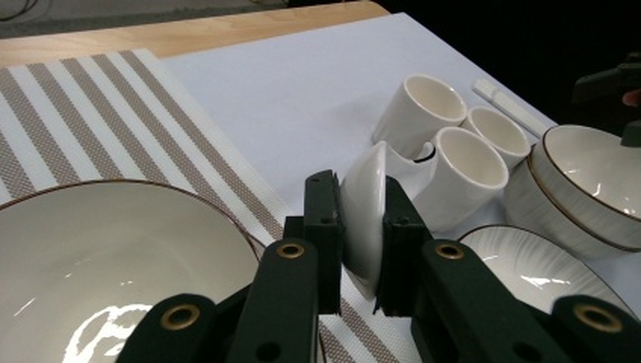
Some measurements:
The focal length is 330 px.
Input: In this picture, how far from the camera is the white spoon at <363, 220>?
Output: 88mm
Input: From where this photo was taken, how far away is the spot at <622, 233>?
Output: 236mm
Input: Looking at this photo, would you say the spot at <103, 17> is nearer to the camera than the striped placemat at <114, 114>? Write 1 for yes and 0 for no.
Output: 0
Input: Answer this for the image: the spot at <15, 194> closer to the camera than the spot at <15, 73>? Write 1 for yes and 0 for no.
Output: 1
Input: Check the photo: how much farther is the spot at <541, 215> than the spot at <20, 129>?
Output: 46mm
Input: From the camera, how far is the spot at <340, 173>?
Output: 291mm
Input: Measure how far the striped placemat at <114, 114> and the white spoon at <363, 220> are from each other.
Output: 243mm
Input: If you stretched a string from the spot at <20, 129> straight to the spot at <15, 194>, how long would it be?
Output: 54mm
